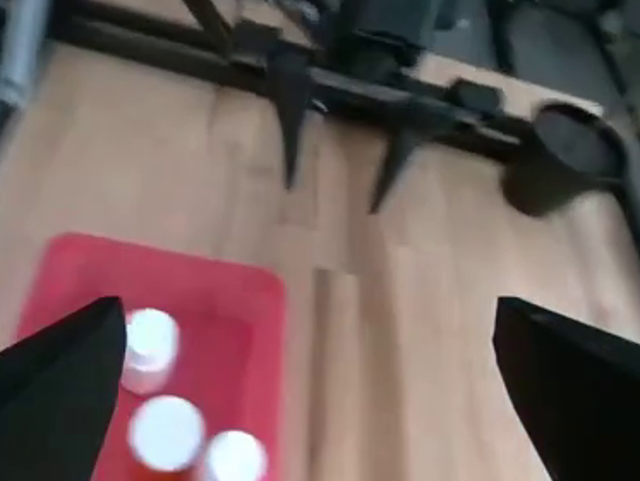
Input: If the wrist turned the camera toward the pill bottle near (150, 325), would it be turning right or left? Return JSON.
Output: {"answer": "left"}
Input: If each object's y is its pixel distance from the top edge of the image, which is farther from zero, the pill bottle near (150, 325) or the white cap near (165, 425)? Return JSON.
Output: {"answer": "the white cap"}
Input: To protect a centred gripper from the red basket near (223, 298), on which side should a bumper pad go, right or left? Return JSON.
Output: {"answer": "left"}
